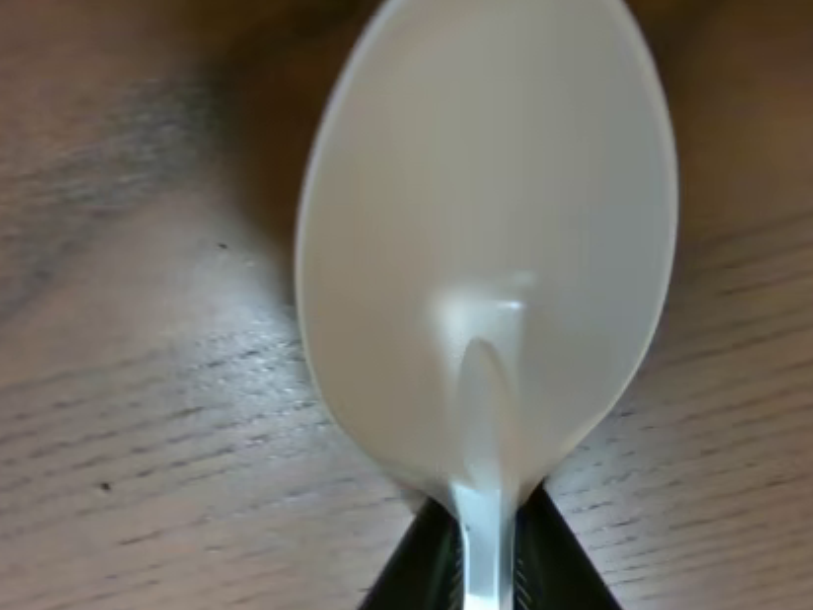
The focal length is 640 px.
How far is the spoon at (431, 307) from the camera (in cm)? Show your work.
Physical span ~ 4.2 cm
Endpoints: (298, 307), (660, 307)
Apparent span = 660 - 298 = 362 px
Distance = focal length * physical span / apparent span = 640 * 4.2 / 362 = 7.4 cm
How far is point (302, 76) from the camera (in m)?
0.06
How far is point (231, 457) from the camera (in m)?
0.09
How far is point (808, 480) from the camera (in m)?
0.09
